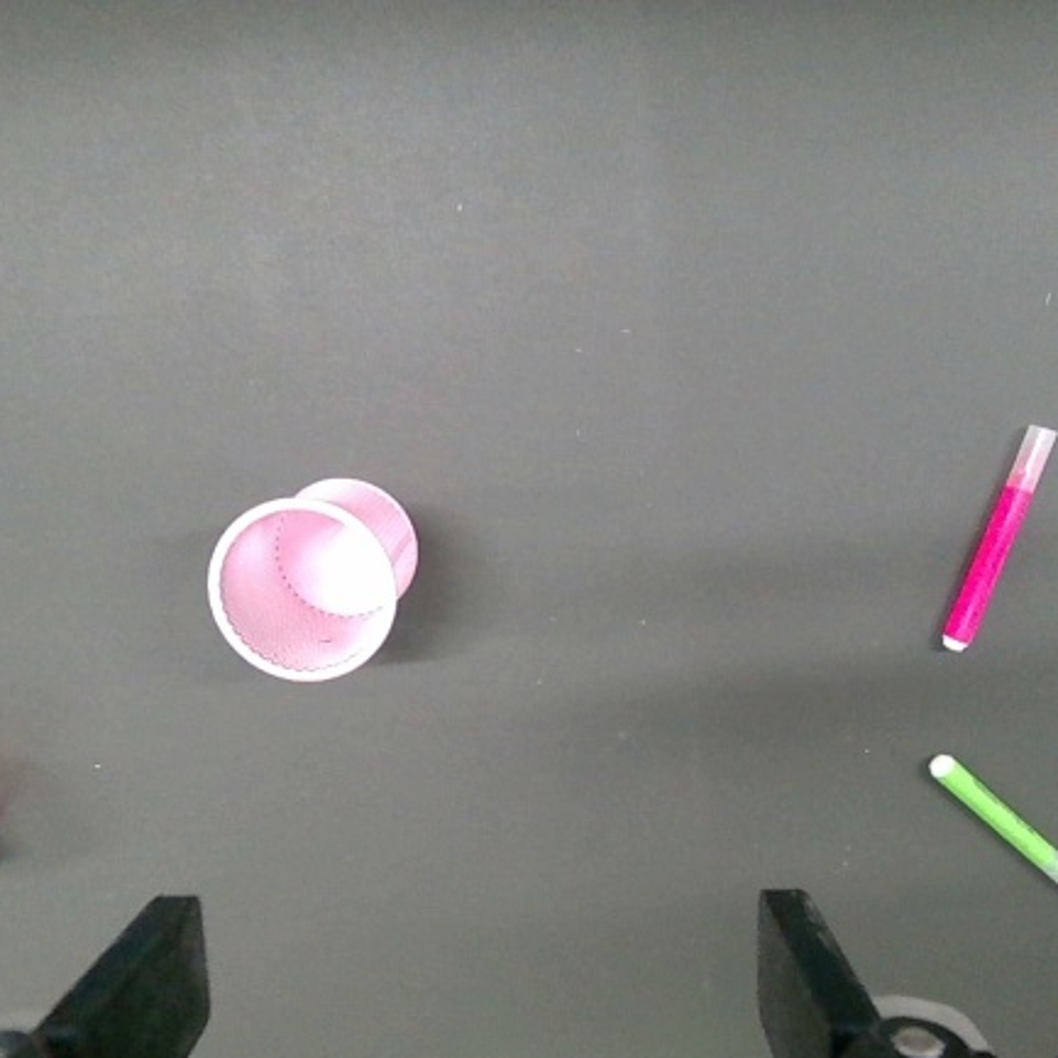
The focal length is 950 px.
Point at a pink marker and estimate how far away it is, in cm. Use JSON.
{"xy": [1012, 507], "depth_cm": 52.6}
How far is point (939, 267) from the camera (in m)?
0.503
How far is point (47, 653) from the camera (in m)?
0.565
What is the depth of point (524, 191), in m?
0.497
